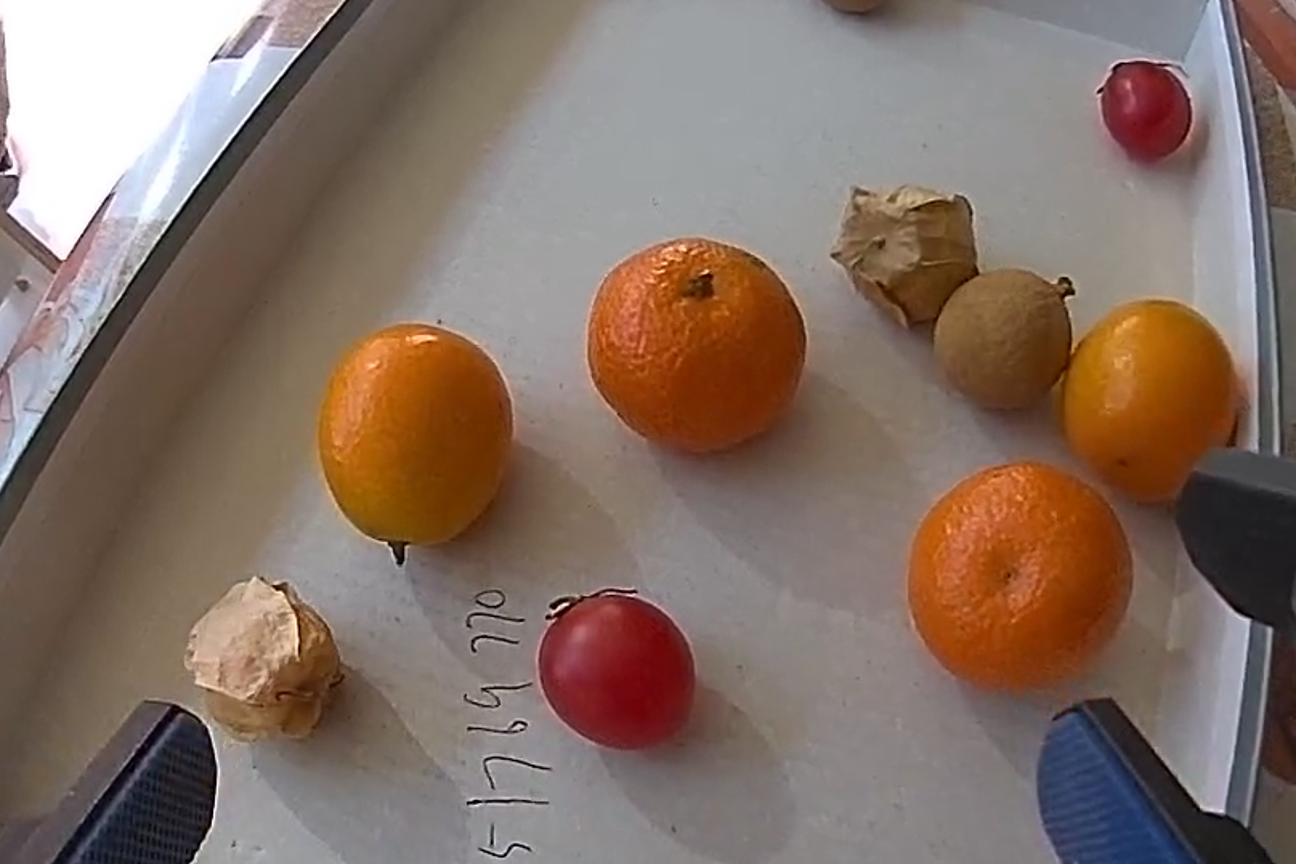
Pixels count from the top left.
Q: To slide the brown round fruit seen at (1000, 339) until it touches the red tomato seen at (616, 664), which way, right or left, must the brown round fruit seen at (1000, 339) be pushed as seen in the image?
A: left
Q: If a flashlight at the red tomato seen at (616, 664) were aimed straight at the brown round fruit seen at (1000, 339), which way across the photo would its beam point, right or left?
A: right
